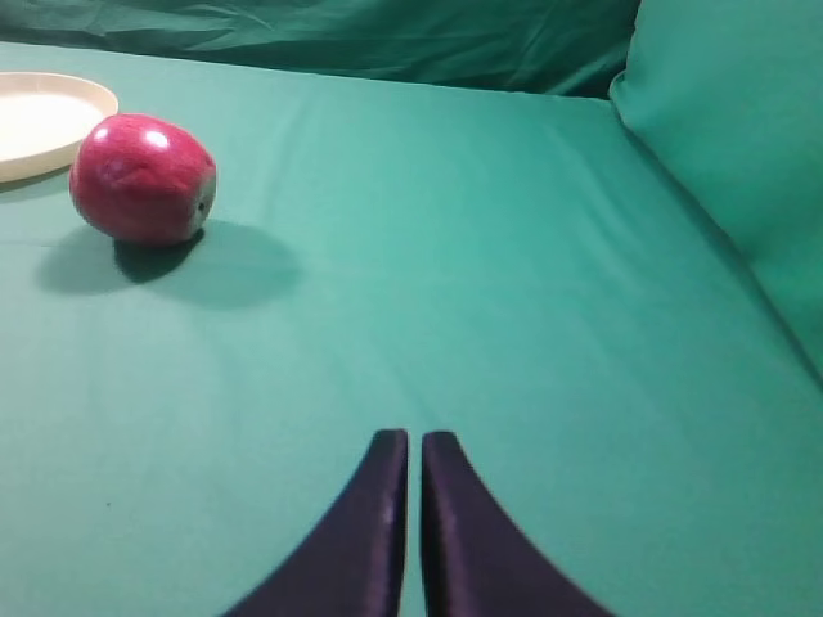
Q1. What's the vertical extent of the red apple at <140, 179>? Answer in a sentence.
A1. I'd say 0.077 m.

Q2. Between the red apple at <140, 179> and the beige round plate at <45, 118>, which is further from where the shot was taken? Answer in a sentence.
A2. It would be the beige round plate.

